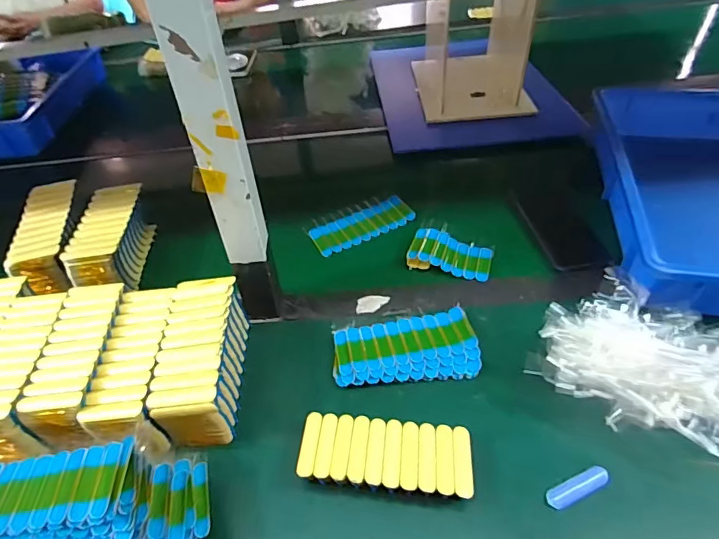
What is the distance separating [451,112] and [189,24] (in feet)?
2.160

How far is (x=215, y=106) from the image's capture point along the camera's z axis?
38.5 centimetres

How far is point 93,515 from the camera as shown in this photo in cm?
34.7

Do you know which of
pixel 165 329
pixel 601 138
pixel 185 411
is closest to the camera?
pixel 185 411

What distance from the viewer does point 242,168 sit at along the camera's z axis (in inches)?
17.06

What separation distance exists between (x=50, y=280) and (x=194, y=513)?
0.399 meters

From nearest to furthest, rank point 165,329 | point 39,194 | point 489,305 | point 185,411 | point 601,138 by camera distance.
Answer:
1. point 185,411
2. point 165,329
3. point 489,305
4. point 39,194
5. point 601,138

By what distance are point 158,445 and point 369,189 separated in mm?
942

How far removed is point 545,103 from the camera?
36.17 inches

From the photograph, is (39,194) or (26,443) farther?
(39,194)

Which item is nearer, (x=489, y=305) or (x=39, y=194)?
(x=489, y=305)

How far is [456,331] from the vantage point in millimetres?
538

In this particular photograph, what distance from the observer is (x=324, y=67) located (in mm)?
1447

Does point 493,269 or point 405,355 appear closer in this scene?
point 405,355

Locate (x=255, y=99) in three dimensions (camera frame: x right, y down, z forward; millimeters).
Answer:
(-462, -753, 2049)

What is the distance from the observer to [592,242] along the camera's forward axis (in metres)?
0.661

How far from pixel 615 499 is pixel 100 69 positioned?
1.340 m

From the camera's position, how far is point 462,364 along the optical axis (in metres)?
0.513

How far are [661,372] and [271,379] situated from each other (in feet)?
1.238

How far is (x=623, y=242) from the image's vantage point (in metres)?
0.631

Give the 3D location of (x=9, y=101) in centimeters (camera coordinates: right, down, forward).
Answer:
(-71.4, -34.2, 90.9)

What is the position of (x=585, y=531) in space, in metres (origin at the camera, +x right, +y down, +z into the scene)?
(0.190, 0.222, 0.410)

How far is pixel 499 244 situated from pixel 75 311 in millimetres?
536
